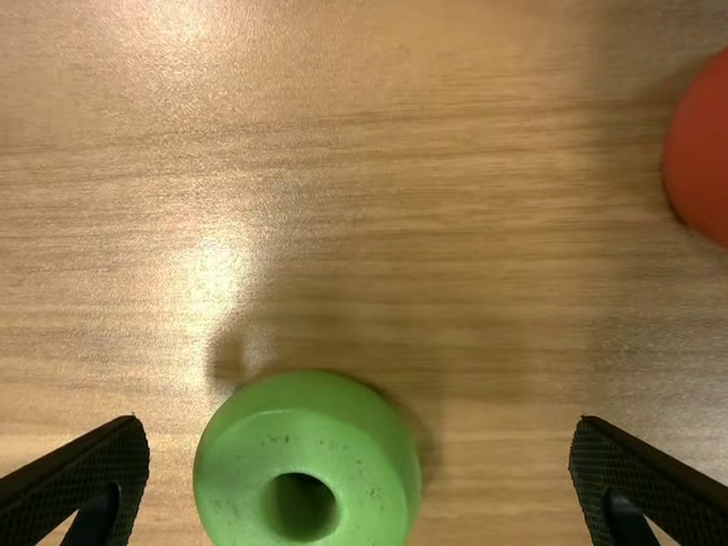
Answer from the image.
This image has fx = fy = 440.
- which is deeper the surface at column 79, row 484 or the surface at column 338, row 127
- the surface at column 338, row 127
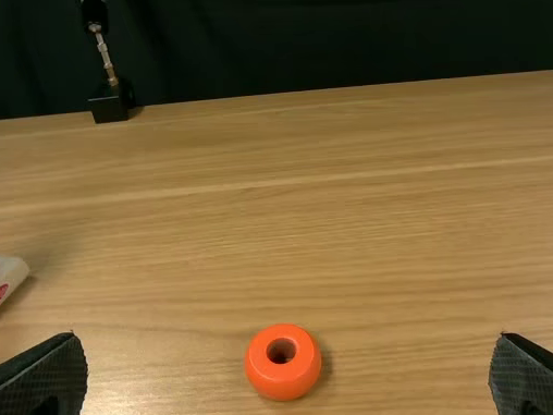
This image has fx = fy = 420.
- which is deeper the surface at column 535, row 153 or the surface at column 378, row 16
- the surface at column 378, row 16
